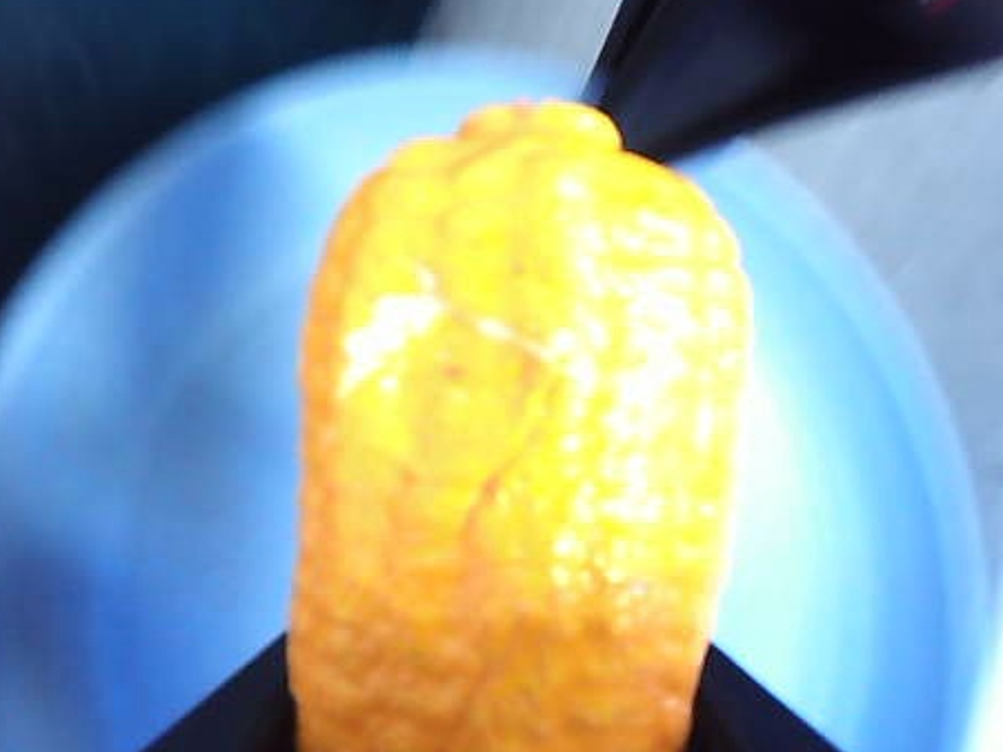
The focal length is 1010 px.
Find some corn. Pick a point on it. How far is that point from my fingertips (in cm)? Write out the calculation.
Where the fingertips would meet: pixel (494, 642), depth ≈ 12.3 cm
Corn: pixel (514, 530), depth ≈ 8.1 cm
Forward = object depth − fingertip depth = 8.1 − 12.3 = -4.2 cm
Right of the fingertips ≈ 0.1 cm
Down from the fingertips ≈ -1.9 cm
Straight-line distance = √(forward² + right² + down²) = √((-4.2)² + 0.1² + (-1.9)²) = 4.6 cm
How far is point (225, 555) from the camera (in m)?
0.211
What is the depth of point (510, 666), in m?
0.081
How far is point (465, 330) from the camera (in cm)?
8.3
